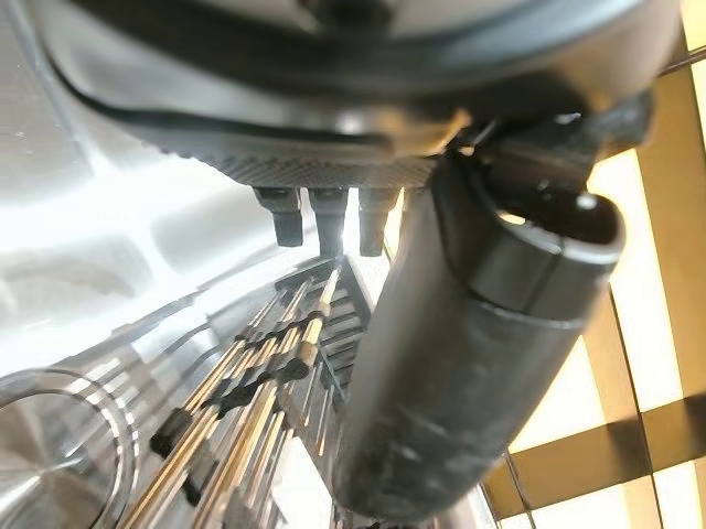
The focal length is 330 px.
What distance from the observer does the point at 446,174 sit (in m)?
0.05

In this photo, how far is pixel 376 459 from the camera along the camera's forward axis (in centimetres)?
7.4

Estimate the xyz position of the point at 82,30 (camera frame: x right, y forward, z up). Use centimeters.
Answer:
(-3.6, 4.2, 3.1)

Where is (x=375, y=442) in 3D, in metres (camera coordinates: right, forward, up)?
(0.002, 0.072, -0.035)

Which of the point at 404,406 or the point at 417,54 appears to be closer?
the point at 417,54

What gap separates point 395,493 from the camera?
76 millimetres

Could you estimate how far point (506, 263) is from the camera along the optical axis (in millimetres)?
47

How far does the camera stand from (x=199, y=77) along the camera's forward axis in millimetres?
46

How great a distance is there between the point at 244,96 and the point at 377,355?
5.0cm

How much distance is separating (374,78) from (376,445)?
68 mm

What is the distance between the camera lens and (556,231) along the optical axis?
5.3 cm

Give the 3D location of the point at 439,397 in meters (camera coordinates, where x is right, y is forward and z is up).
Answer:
(0.013, 0.061, -0.021)

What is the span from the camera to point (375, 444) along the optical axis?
0.237ft

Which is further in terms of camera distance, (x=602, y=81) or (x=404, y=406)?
(x=404, y=406)

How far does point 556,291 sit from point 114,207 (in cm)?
44.9

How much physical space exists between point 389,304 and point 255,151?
37 millimetres

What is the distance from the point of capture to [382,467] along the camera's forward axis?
0.07 meters

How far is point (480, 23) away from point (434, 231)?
0.03 metres

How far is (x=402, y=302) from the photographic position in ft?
0.20
